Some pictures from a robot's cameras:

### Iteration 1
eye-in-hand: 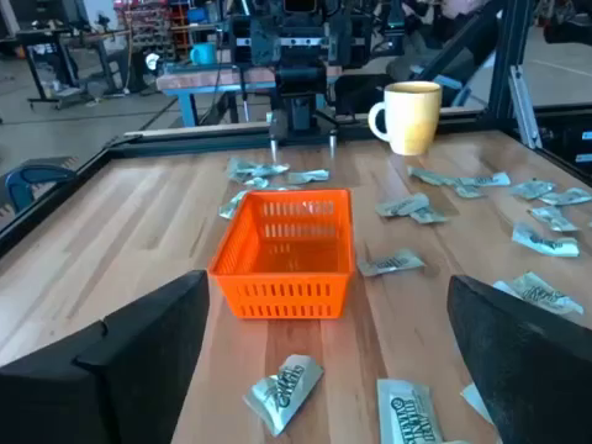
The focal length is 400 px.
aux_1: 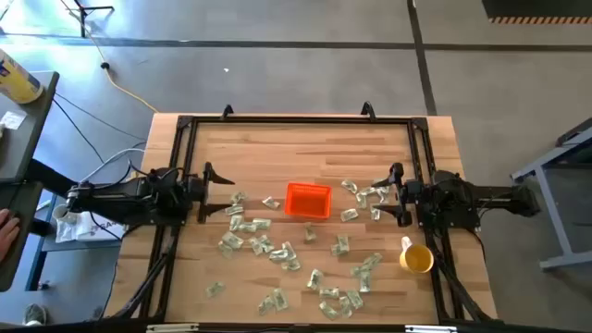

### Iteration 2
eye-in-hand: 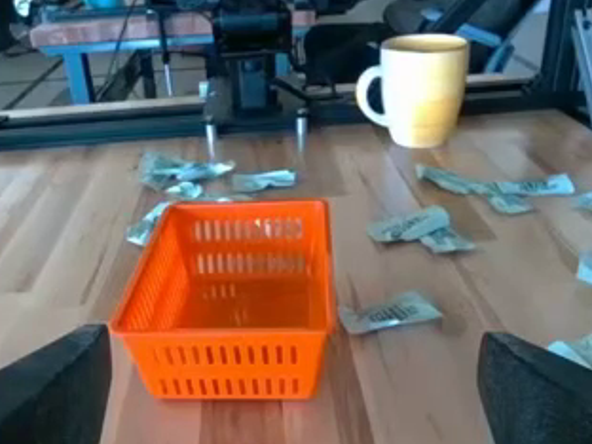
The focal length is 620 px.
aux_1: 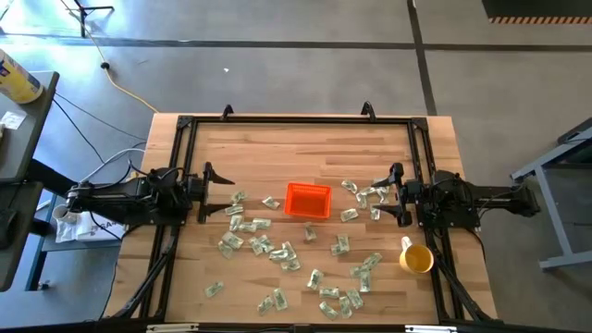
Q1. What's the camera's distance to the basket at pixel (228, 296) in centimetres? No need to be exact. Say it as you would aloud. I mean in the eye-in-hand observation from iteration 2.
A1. forty-three centimetres

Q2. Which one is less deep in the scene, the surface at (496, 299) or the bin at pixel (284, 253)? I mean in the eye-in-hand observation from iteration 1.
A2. the surface at (496, 299)

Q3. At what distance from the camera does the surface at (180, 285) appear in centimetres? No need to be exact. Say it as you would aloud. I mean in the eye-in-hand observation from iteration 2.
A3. forty-two centimetres

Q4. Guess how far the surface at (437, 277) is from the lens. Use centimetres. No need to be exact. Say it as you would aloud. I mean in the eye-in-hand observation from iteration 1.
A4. thirty-seven centimetres

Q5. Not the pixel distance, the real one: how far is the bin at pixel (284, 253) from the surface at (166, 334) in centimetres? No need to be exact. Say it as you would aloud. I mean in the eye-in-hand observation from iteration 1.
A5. thirty-five centimetres

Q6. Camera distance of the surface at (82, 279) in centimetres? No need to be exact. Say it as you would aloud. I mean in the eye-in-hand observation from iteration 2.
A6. forty-five centimetres

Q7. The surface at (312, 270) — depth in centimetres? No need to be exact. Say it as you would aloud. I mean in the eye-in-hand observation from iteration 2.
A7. forty-three centimetres

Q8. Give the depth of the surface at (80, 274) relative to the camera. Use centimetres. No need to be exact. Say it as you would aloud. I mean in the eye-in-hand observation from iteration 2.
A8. forty-six centimetres

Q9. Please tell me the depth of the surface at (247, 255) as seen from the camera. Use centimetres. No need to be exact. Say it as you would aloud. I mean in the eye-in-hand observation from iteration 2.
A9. forty-four centimetres

